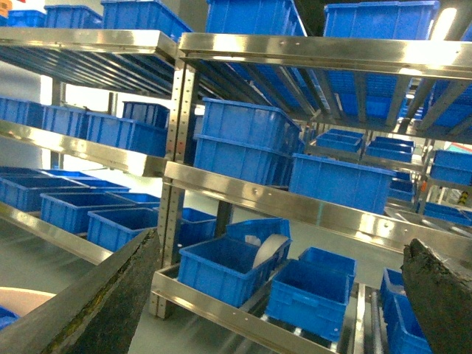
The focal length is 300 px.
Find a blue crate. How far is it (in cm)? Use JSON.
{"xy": [344, 184], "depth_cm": 107.8}
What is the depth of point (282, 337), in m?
1.174
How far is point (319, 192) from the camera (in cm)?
111.3
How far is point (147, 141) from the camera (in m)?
1.510
